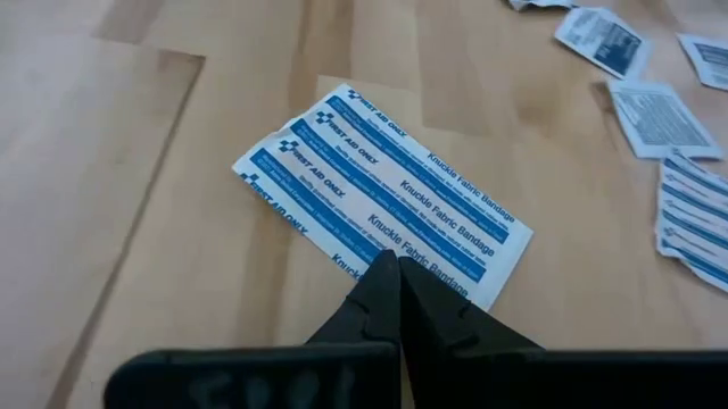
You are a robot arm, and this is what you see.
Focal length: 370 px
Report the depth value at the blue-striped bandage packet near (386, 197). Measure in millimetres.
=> 127 millimetres from the camera.
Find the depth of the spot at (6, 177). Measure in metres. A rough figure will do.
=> The spot at (6, 177) sits about 0.11 metres away.
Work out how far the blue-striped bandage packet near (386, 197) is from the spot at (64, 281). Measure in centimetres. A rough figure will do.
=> Straight line: 10 centimetres.
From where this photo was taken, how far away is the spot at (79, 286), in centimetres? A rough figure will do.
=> Looks like 10 centimetres.
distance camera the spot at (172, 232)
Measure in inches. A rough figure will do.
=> Roughly 4 inches from the viewpoint.
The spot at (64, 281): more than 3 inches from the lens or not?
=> yep
